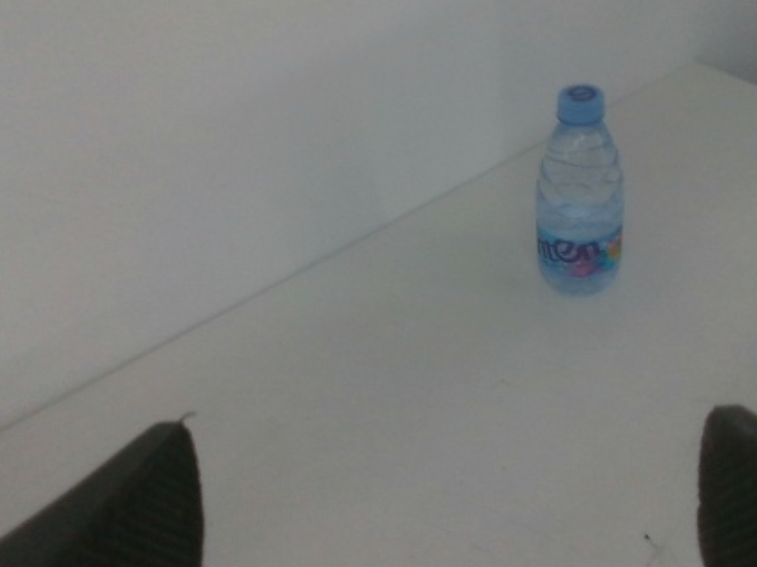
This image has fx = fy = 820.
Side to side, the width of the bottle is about 6.2cm.
